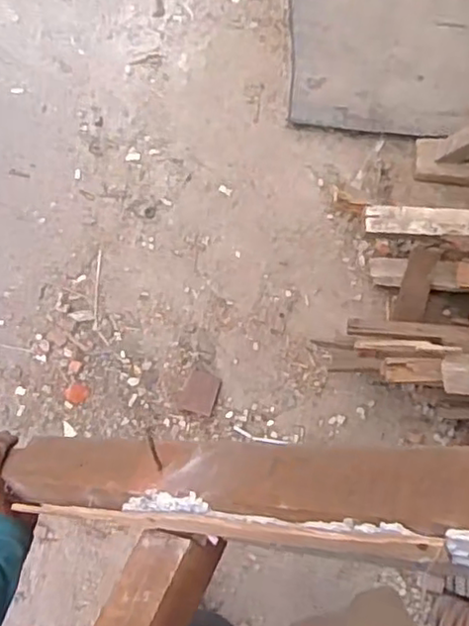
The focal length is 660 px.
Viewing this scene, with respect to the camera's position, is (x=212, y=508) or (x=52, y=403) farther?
(x=52, y=403)

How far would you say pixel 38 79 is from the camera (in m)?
1.756

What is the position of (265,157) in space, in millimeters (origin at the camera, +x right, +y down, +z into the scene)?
(75, -376, 1704)

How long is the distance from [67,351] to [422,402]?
0.824m

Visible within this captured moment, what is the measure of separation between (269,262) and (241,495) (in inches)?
47.56

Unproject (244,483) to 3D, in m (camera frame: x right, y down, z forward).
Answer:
(0.007, 0.120, 0.455)

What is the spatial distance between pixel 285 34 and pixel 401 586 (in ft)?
4.611

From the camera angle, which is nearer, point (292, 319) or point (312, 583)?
point (312, 583)

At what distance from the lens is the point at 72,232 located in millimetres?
1613

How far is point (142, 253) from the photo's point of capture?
63.07 inches

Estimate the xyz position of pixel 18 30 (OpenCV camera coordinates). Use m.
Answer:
(-0.572, -0.737, 1.824)

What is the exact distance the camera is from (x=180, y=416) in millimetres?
1480

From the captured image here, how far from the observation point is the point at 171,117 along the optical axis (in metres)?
1.736

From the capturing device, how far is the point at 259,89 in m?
1.754

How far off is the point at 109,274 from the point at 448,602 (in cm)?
104.8

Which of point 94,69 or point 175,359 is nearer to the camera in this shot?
point 175,359

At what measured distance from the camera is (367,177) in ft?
5.651

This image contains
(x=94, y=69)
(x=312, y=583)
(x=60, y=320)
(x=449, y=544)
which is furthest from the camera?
(x=94, y=69)

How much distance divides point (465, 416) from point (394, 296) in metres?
0.319

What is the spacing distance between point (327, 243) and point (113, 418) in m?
0.659

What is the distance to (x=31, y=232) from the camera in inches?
63.08

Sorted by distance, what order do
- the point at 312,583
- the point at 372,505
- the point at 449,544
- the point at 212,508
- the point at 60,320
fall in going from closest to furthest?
1. the point at 449,544
2. the point at 372,505
3. the point at 212,508
4. the point at 312,583
5. the point at 60,320

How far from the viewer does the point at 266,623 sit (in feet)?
4.476
